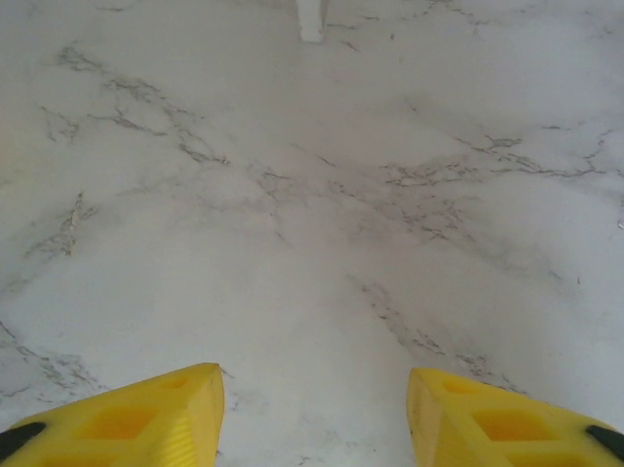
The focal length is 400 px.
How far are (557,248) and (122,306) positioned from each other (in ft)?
0.69

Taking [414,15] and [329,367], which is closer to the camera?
[329,367]

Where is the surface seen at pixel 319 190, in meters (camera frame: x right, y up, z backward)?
(0.004, 0.021, -0.201)

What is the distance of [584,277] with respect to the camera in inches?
7.25

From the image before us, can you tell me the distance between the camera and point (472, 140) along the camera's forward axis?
203 millimetres

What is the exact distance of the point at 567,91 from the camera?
0.679 feet

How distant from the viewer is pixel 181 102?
218 millimetres

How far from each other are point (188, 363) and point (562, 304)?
0.574 ft

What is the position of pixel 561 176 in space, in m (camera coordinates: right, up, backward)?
(0.124, 0.028, -0.196)

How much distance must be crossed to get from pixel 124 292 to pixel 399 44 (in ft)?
0.64

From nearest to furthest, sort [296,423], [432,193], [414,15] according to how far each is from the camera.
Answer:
[296,423]
[432,193]
[414,15]

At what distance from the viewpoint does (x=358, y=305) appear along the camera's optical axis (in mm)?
187

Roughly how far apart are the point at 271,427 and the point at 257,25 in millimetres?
212

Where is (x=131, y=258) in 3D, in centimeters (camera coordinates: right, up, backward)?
(-9.0, -1.3, -19.8)

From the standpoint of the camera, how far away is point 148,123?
216mm

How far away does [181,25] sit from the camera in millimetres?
230

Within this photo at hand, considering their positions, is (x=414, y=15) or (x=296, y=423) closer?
(x=296, y=423)

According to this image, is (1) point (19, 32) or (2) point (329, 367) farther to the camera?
(1) point (19, 32)

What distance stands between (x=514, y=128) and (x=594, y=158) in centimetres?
4.1

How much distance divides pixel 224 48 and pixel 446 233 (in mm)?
158

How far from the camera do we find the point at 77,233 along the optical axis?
203mm

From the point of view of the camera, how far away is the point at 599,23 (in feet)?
0.71

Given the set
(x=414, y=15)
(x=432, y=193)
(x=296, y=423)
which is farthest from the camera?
(x=414, y=15)
